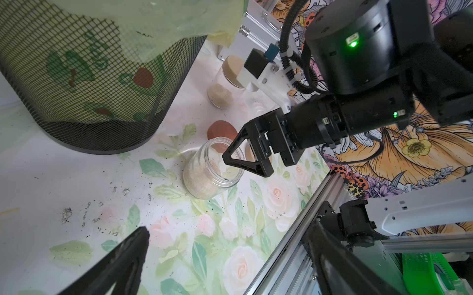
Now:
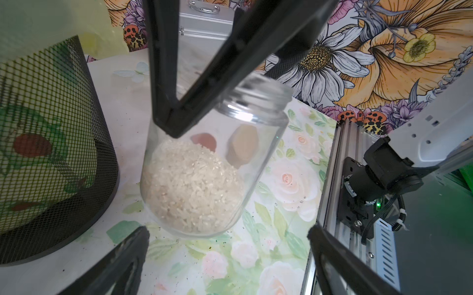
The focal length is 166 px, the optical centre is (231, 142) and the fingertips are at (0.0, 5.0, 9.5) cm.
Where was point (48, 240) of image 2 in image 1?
[100, 144]
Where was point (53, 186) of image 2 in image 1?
[130, 109]
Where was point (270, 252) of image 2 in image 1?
[246, 237]
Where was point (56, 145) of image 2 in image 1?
[154, 85]
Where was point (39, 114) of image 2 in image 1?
[162, 63]
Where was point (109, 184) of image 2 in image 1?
[155, 128]
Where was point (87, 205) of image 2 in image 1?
[136, 134]
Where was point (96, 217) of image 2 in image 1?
[136, 146]
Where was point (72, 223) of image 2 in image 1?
[121, 141]
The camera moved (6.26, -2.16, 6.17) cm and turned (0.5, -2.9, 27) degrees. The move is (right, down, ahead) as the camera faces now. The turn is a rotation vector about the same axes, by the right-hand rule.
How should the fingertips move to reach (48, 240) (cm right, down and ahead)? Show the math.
Same point in image 1: (100, 144)
Lens distortion: small
Without the rotation = (100, 144) rotated by (-0.5, 2.9, -27) degrees = (127, 201)
Disparity in x = 127 - 48 = 79 px
Pixels from centre = 127 - 231 = -104 px
Depth = (focal length * move right - pixels from centre * move ahead) / disparity = (166 * 6.26 - (-104) * 6.17) / 79 = (1039.16 - (-641.68)) / 79 = 1680.84 / 79 = 21.3 cm
Right of the camera ≈ -23.5 cm
Down from the camera ≈ 11.9 cm
Offset = (right, down, depth) - fingertips = (-23.5, 11.9, 21.3) - (0.0, 5.0, 9.5) = (-23.5, 6.9, 11.8) cm
If I closed now, would that point be between the fingertips? no
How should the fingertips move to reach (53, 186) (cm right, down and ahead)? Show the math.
Same point in image 1: (130, 109)
Lens distortion: small
Without the rotation = (130, 109) rotated by (-0.5, 2.9, -27) degrees = (138, 157)
Disparity in x = 138 - 53 = 85 px
Pixels from centre = 138 - 231 = -93 px
Depth = (focal length * move right - pixels from centre * move ahead) / disparity = (166 * 6.26 - (-93) * 6.17) / 85 = (1039.16 - (-573.81)) / 85 = 1612.97 / 85 = 19.0 cm
Right of the camera ≈ -20.4 cm
Down from the camera ≈ 4.7 cm
Offset = (right, down, depth) - fingertips = (-20.4, 4.7, 19.0) - (0.0, 5.0, 9.5) = (-20.4, -0.3, 9.5) cm
If I closed now, would that point be between the fingertips? no
